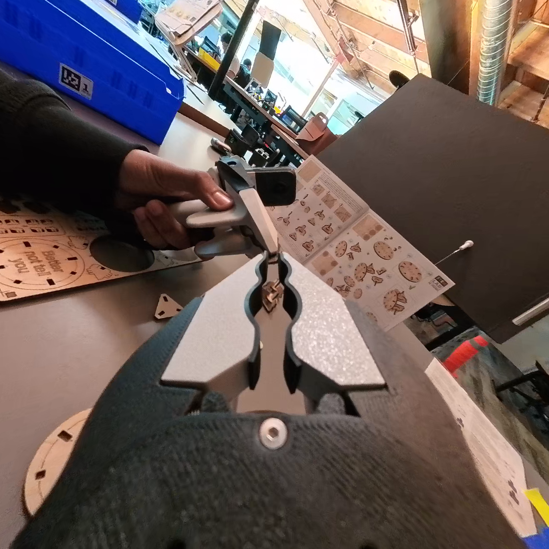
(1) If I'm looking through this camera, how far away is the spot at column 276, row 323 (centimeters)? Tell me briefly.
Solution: The range from the camera to the spot at column 276, row 323 is 29.6 cm.
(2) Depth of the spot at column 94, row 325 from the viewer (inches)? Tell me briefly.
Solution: From the lens, the spot at column 94, row 325 is about 6.7 in away.
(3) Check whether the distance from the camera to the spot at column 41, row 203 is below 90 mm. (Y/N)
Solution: N.
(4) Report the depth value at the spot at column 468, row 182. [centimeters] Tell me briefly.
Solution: The depth of the spot at column 468, row 182 is 38.5 cm.
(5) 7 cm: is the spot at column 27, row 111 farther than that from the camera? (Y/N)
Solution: Y.
